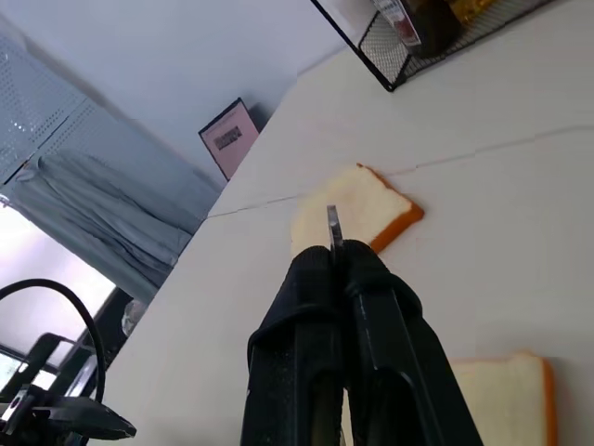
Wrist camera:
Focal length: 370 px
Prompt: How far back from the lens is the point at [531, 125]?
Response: 0.240 meters

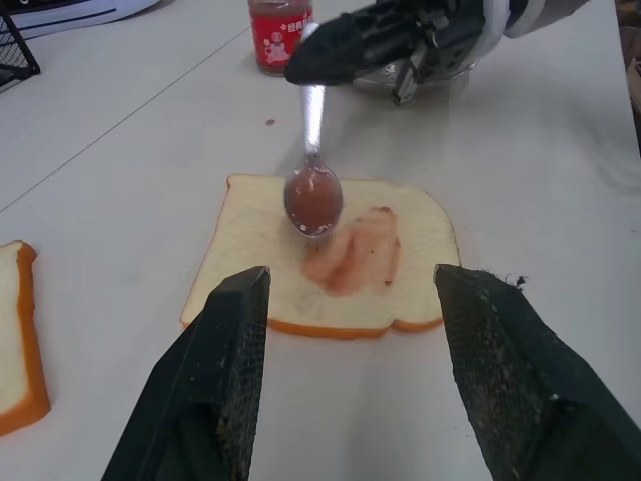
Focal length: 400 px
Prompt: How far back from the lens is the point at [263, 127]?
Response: 0.322 meters

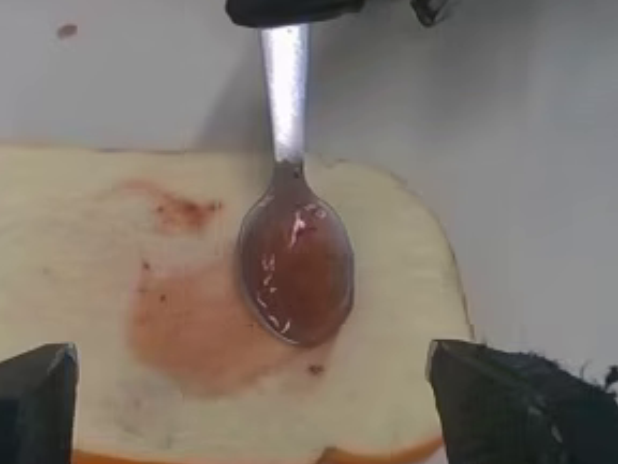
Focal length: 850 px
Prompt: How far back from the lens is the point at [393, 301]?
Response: 0.219 meters

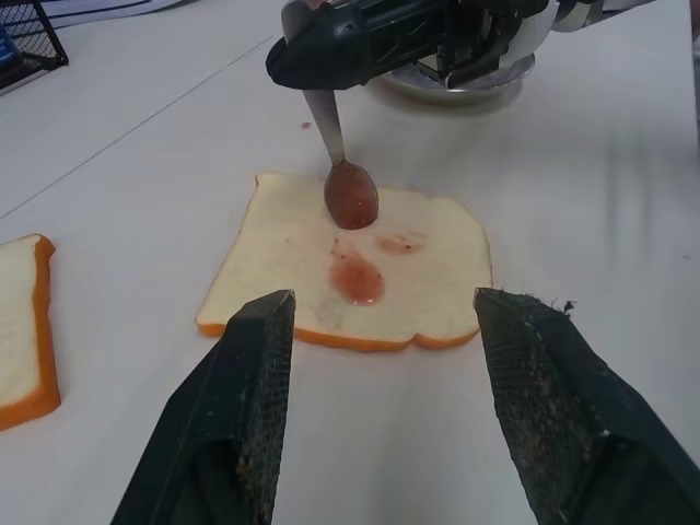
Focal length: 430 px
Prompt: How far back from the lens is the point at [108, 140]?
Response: 0.331 meters

